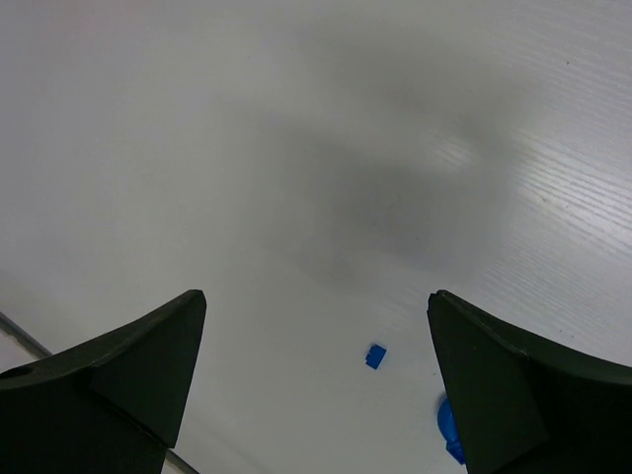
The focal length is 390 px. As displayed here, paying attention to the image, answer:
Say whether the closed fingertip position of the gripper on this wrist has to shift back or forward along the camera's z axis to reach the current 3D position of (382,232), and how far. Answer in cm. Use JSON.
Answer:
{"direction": "forward", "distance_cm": 12.7}

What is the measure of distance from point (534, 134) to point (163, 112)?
27.6cm

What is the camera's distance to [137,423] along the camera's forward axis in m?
0.094

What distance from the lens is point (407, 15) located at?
0.778ft

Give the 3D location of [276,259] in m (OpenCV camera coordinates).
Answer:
(-0.038, 0.014, 0.313)

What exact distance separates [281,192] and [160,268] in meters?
0.150

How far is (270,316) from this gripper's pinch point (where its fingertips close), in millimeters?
189

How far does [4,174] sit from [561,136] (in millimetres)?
515

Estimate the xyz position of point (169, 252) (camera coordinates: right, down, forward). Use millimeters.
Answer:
(-140, 9, 352)

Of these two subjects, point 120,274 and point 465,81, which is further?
point 120,274

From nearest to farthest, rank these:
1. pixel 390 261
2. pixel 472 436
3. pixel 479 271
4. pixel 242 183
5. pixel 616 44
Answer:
pixel 472 436 < pixel 616 44 < pixel 479 271 < pixel 390 261 < pixel 242 183

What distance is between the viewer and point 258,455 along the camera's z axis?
1.225 feet

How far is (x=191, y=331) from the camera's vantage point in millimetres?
132

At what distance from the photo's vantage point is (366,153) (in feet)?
0.875

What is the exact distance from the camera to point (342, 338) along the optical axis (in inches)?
12.13

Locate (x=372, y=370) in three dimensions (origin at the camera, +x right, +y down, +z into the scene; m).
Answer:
(0.039, 0.101, 0.305)

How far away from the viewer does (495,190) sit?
243 mm

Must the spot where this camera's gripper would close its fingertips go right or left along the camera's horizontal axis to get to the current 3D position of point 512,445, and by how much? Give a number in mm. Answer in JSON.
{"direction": "right", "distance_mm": 45}

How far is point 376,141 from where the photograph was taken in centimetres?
26.2

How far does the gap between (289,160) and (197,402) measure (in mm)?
262

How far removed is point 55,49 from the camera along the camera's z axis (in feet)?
1.133

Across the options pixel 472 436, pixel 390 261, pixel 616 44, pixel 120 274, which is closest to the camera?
pixel 472 436

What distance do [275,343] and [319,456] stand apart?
0.113m

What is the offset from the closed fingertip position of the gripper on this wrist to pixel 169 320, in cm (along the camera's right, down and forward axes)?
(-4.2, 0.1, -3.6)

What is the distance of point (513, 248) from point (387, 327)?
105 millimetres

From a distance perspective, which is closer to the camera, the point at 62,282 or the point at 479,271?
the point at 479,271

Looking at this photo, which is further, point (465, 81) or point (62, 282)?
point (62, 282)
